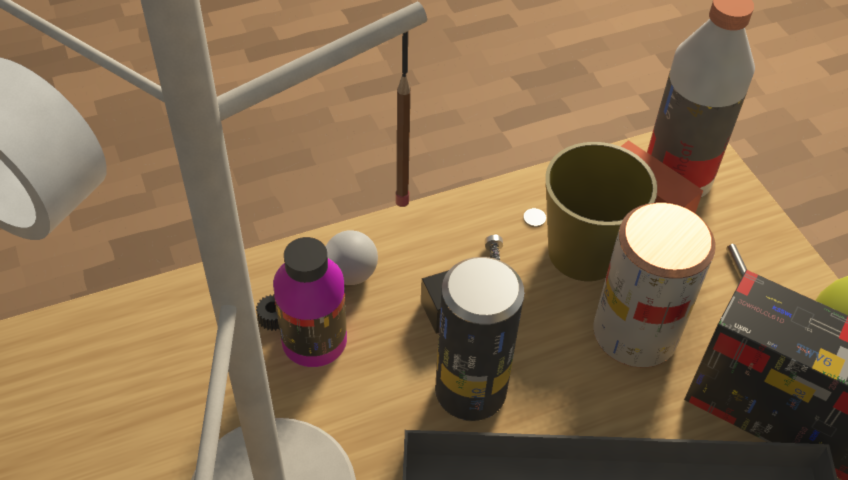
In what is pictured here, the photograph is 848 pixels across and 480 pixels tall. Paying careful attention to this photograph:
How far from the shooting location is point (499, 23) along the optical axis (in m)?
2.15

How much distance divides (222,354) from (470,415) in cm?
28.8

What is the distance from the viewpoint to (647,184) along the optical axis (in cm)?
78.6

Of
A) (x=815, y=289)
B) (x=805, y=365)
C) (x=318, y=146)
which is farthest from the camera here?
(x=318, y=146)

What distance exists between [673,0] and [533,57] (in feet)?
1.22

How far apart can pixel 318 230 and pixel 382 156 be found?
1.06m

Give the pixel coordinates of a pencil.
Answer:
(403, 142)

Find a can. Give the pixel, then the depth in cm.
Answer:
[477, 337], 65.3 cm

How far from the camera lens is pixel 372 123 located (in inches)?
77.13

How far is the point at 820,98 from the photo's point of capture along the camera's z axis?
2.04 metres

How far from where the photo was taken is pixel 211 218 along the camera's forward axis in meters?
0.45

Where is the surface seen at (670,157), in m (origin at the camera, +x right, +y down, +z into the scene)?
(0.205, -0.069, 0.850)

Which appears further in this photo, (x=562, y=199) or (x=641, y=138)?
(x=641, y=138)

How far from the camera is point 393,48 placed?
209.6cm

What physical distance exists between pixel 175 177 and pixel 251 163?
0.14m

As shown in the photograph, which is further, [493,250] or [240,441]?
[493,250]

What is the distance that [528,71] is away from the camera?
206.3 centimetres

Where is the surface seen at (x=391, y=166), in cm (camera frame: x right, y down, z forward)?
(-6.0, -13.6, 189.1)

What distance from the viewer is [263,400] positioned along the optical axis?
583 mm
